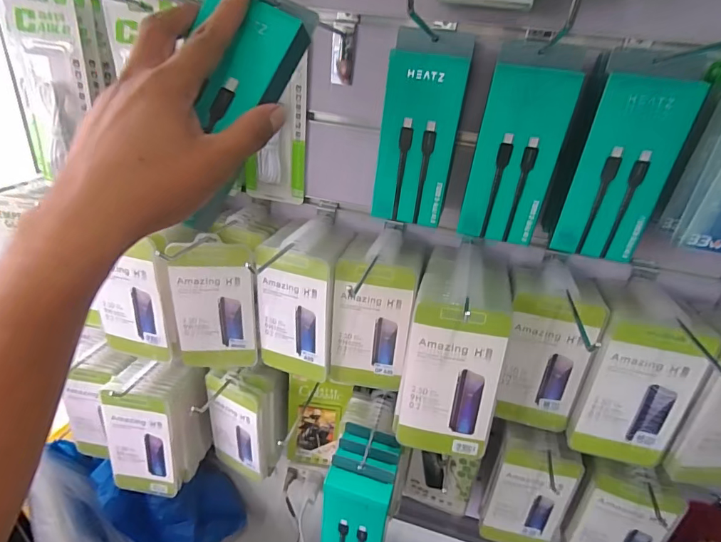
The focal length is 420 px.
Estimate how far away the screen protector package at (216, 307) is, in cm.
48.9
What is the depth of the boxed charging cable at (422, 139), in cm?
40.4
